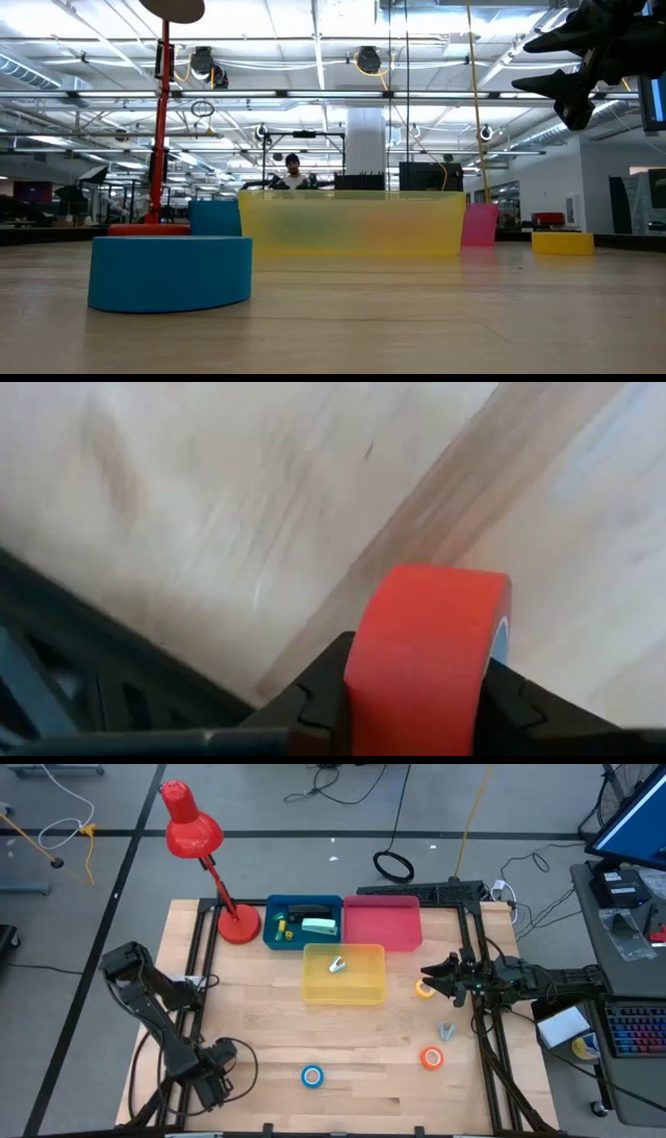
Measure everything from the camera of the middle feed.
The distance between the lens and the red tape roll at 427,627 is 7.4 centimetres.
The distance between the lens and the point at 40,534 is 14.6 centimetres.
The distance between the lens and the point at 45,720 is 12.4 centimetres.
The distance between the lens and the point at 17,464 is 13.7 centimetres.
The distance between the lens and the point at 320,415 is 11.2 centimetres.
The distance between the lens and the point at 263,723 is 6.0 centimetres.
